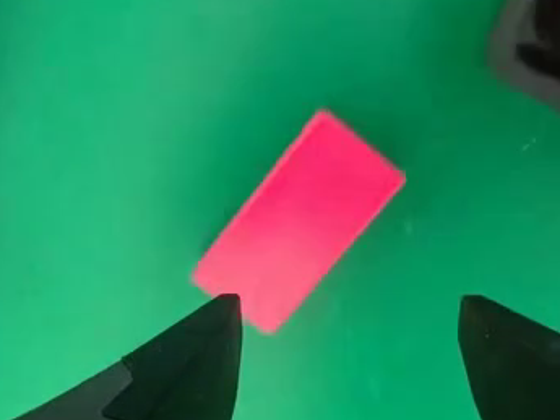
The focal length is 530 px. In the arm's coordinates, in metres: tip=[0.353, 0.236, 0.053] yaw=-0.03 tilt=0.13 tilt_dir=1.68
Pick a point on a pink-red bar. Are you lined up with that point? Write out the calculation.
Pink-red bar: at (331, 182)
Going straight down, the gripper lands at: (340, 244)
Error right in the picture ~ -0.004 m
Error up in the picture ~ 0.024 m
Picture right, in the arm's axes = (cos(yaw), sin(yaw)) = (cos(-0.03), sin(-0.03)) = (1.000, -0.030)
Picture up, in the arm's axes = (-sin(yaw), cos(yaw)) = (0.030, 1.000)
Move = error right * picture right + error up * picture up = -0.004 * (1.000, -0.030) + 0.024 * (0.030, 1.000) = (-0.003, 0.024) m
Target = tip + move = (0.353, 0.236) + (-0.003, 0.024) = (0.350, 0.260) m
Distance to move = sqrt((-0.003)**2 + 0.024**2) = 0.024 m
Lined up (within 0.02 m)? 0.024 >= 0.02, so no
